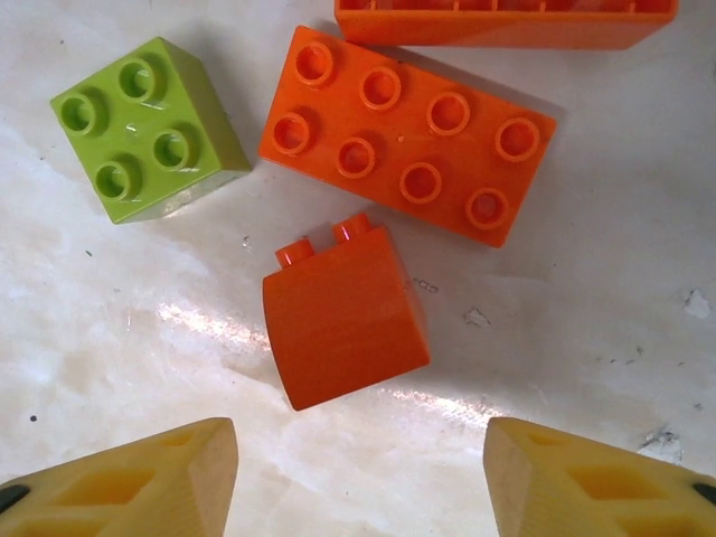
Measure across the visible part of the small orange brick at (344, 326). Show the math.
True size ≈ 3.3 cm
Endpoints: (317, 251), (366, 386)
Apparent size = √((366 - 317)² + (386 - 251)²) = 144 px
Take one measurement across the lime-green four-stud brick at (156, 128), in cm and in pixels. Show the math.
True size ≈ 3.6 cm
Endpoints: (83, 167), (217, 97)
Apparent size = √((217 - 83)² + (167 - 97)²) = 151 px
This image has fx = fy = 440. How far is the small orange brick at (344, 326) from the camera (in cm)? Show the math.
Distance from the camera = focal length × true size / apparent size = 440 × 3.3 / 144 = 10.1 cm
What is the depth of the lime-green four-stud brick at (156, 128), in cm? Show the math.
Distance from the camera = focal length × true size / apparent size = 440 × 3.6 / 151 = 10.5 cm
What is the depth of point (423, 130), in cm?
9.9
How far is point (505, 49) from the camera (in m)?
0.105
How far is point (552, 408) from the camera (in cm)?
12.1
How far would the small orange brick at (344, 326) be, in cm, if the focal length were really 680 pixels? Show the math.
Distance from the camera = focal length × true size / apparent size = 680 × 3.3 / 144 = 15.6 cm
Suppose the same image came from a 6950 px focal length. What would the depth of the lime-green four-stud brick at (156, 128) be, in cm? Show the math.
Distance from the camera = focal length × true size / apparent size = 6950 × 3.6 / 151 = 165.7 cm
